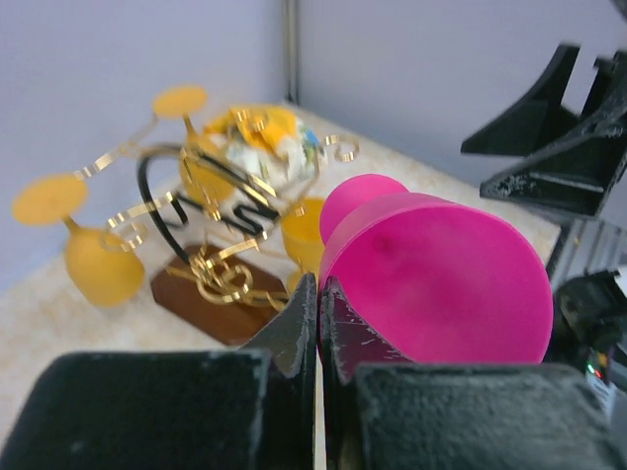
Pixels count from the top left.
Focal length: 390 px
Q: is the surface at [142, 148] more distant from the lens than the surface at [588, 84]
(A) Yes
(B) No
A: A
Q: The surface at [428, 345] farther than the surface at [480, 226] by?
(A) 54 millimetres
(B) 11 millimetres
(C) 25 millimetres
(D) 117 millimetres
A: C
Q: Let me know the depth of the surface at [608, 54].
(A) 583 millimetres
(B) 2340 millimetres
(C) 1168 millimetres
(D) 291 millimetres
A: A
